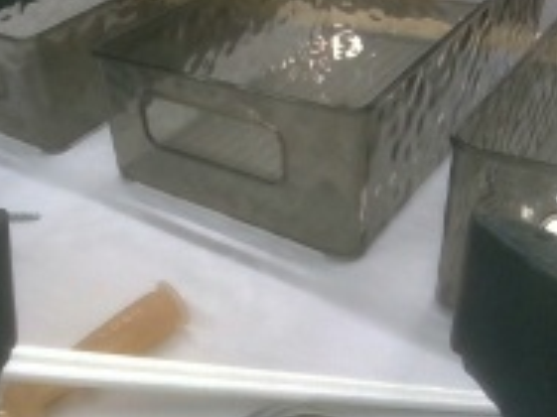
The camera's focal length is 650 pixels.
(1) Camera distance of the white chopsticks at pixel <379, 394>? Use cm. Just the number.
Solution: 24.0
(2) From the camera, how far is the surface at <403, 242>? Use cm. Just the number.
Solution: 31.0
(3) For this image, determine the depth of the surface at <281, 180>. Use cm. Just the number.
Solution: 29.3
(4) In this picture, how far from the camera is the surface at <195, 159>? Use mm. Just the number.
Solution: 319
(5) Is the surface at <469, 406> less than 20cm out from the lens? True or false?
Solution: false
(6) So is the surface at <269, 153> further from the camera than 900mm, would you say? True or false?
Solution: false
